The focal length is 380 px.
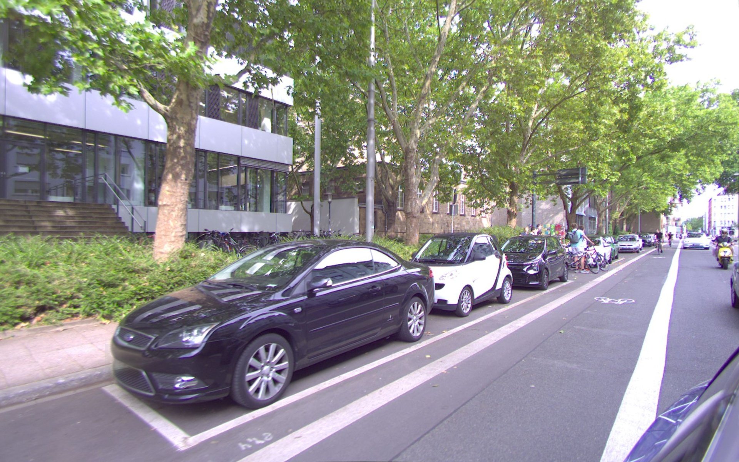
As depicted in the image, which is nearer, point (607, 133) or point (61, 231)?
point (61, 231)

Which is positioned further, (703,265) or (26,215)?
(703,265)

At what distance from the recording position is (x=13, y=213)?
10.8 metres

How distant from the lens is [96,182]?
16855 mm

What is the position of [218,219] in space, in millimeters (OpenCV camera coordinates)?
(-8000, -389, 20983)

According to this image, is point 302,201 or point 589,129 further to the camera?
point 302,201

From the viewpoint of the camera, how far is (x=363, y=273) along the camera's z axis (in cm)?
456

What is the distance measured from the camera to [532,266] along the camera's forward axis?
406 inches

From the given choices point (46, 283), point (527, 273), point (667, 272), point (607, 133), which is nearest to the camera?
point (46, 283)

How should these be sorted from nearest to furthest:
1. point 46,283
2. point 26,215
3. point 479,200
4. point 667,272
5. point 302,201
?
point 46,283
point 26,215
point 667,272
point 302,201
point 479,200

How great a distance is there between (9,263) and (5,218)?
22.3ft

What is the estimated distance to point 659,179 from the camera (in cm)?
3943

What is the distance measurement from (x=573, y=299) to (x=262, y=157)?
19.0m

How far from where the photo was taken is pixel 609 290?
10.2 meters

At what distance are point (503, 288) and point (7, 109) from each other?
1845cm

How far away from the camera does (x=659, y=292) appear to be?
31.4 ft

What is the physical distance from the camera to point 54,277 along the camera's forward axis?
18.9ft

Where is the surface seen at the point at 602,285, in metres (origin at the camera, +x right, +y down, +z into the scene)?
(6.90, 1.63, 11.07)

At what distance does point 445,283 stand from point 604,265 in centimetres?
1385

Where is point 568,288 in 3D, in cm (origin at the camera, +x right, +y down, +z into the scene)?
(559, 163, 1046)

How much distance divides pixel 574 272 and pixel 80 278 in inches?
594

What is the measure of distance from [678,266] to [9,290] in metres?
21.6

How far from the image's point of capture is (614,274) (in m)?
13.8
